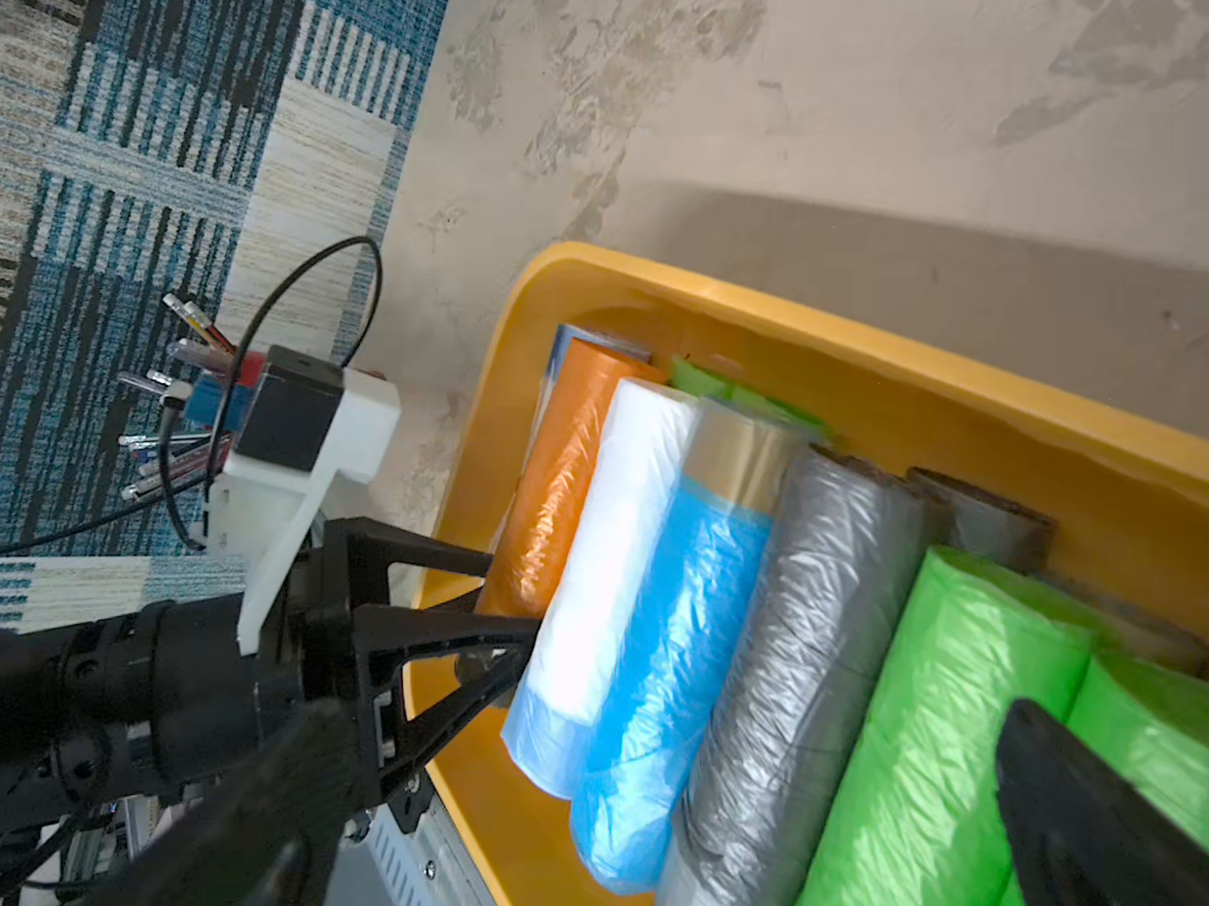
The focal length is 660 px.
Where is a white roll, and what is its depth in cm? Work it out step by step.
Pixel: (653, 417)
Edge pixels: (532, 779), (662, 387)
Apparent size = √((662 - 532)² + (779 - 387)²) = 413 px
Physical size ≈ 14.8 cm
Distance from the camera = focal length × physical size / apparent size = 660 × 14.8 / 413 = 23.7 cm
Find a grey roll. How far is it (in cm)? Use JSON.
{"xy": [855, 528], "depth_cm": 18.0}
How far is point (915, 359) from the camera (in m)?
0.188
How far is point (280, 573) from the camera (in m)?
0.223
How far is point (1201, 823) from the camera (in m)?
0.122
